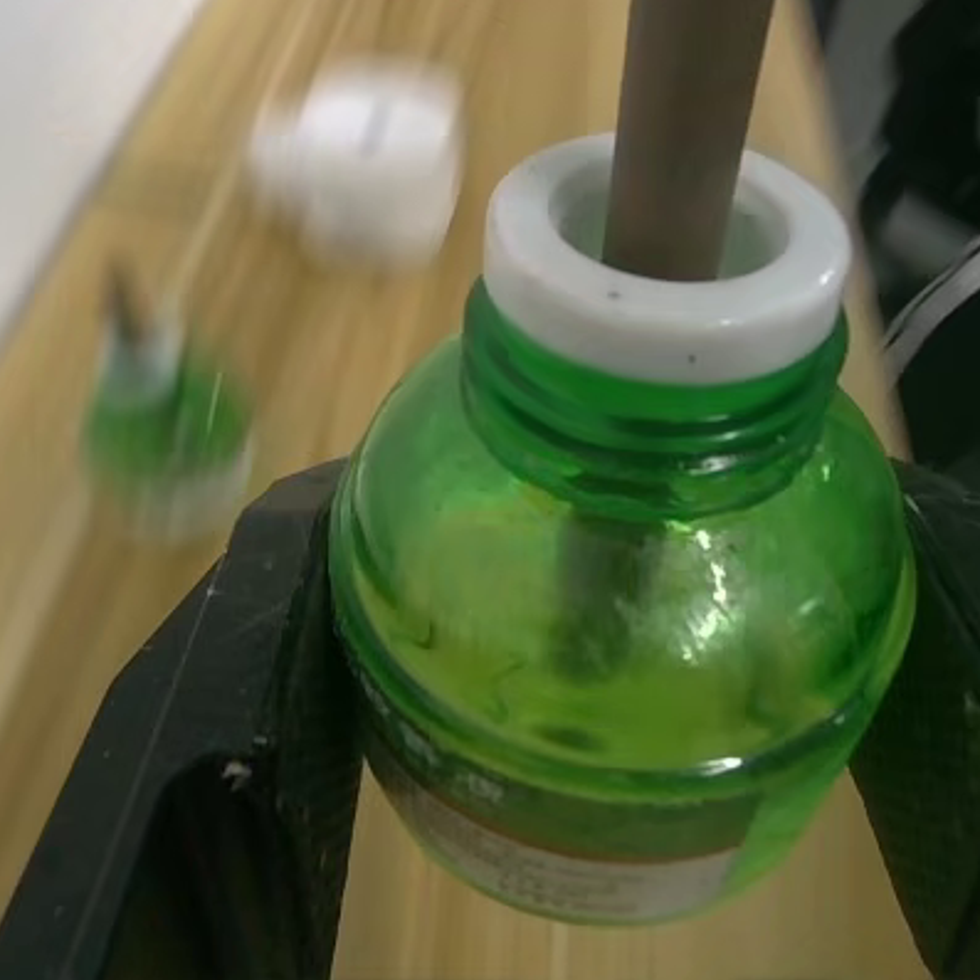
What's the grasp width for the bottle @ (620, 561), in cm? 4.1
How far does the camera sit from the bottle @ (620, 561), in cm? 6.2
